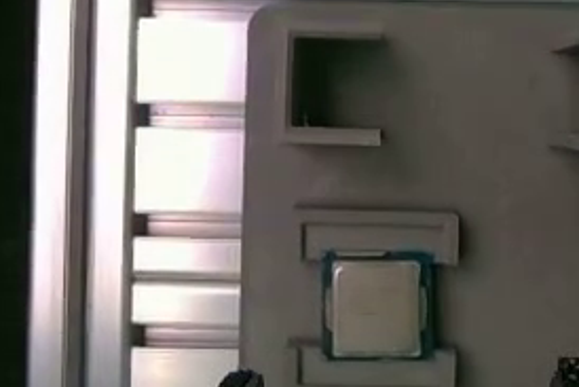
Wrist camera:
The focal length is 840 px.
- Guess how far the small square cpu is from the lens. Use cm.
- It's roughly 28.2 cm from the lens.
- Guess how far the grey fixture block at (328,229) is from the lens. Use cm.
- It's roughly 28.7 cm from the lens.
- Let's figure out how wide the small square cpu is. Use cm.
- About 3.7 cm, judging by the image.
